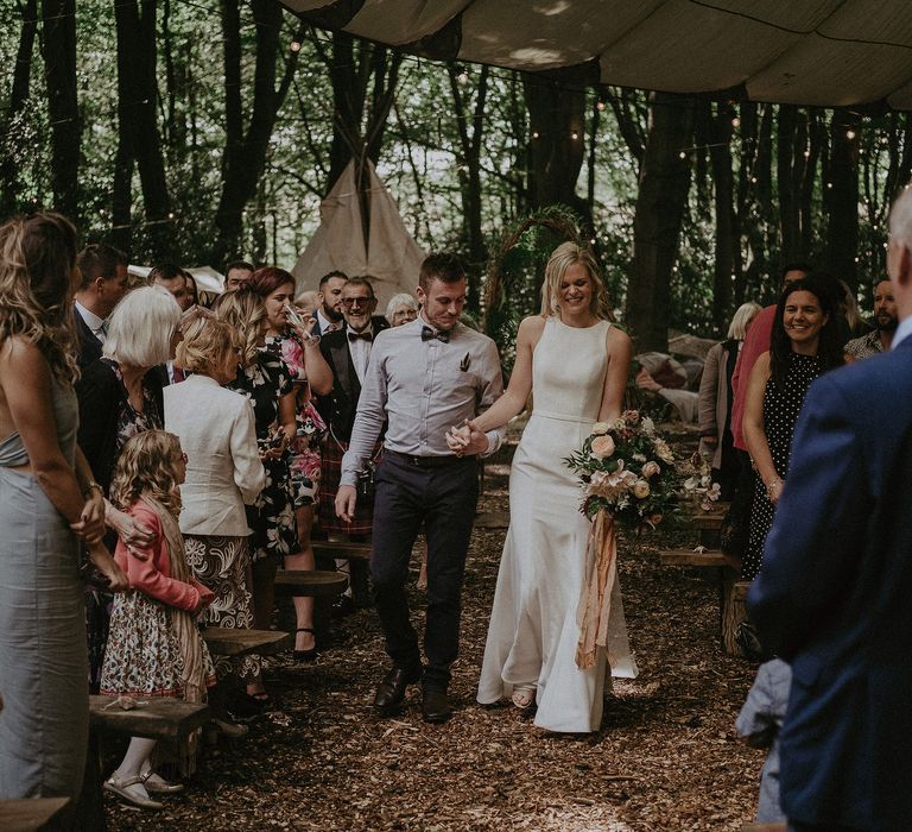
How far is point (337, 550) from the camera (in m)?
8.30
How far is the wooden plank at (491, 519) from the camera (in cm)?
1313.3
